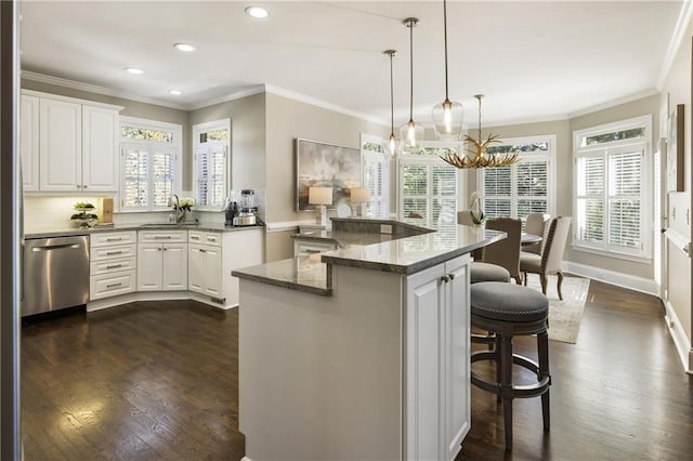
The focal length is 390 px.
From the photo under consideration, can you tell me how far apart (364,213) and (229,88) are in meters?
2.95

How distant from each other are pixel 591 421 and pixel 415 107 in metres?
4.99

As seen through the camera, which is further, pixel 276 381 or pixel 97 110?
pixel 97 110

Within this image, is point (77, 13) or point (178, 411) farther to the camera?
point (77, 13)

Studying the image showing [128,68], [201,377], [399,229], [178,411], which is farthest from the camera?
[128,68]

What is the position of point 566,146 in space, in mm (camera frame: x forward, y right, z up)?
(6816, 3861, 1471)

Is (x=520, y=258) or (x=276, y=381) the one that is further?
(x=520, y=258)

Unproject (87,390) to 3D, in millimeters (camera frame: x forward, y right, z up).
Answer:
(2602, -1734, -1068)

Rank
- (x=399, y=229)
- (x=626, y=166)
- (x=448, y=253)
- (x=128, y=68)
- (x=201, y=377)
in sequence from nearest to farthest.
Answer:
(x=448, y=253), (x=201, y=377), (x=399, y=229), (x=128, y=68), (x=626, y=166)

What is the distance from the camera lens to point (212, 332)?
3775 mm

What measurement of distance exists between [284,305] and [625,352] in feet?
10.1

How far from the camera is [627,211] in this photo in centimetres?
571

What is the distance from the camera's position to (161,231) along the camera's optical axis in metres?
4.95

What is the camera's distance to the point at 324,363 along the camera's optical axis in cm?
155

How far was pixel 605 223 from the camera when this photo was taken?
6.09 metres

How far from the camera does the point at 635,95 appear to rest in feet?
18.1

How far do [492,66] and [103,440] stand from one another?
185 inches

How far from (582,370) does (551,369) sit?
21cm

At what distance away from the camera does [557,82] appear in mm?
4980

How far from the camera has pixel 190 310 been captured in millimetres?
4590

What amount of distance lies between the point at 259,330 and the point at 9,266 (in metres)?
1.17

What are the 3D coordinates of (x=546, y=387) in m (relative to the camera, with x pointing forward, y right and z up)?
(2.08, 1.07, -0.84)

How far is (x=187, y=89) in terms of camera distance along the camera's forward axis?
506 centimetres
